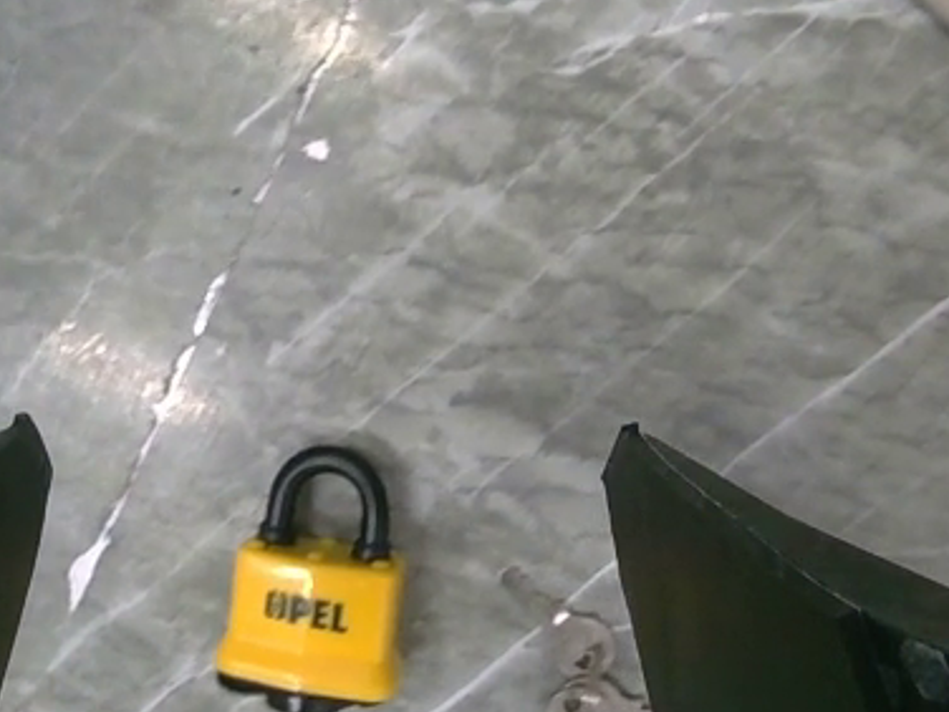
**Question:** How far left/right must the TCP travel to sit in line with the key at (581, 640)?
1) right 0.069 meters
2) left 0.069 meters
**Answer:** 1

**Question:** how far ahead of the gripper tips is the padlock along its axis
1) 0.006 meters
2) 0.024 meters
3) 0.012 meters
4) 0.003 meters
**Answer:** 2

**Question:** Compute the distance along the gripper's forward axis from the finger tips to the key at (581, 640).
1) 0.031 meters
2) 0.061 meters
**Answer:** 1

